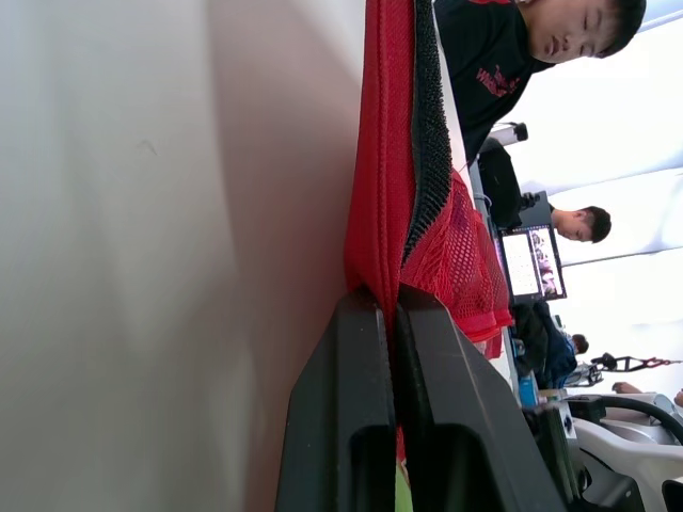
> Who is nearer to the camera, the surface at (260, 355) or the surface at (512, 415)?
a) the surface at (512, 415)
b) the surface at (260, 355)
a
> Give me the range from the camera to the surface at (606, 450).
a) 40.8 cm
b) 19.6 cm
b
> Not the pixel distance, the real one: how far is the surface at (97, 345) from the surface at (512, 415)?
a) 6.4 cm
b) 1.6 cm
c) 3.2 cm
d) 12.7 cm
a
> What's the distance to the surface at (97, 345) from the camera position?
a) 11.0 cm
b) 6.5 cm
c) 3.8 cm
b
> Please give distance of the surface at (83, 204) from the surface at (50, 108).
1.6 cm.
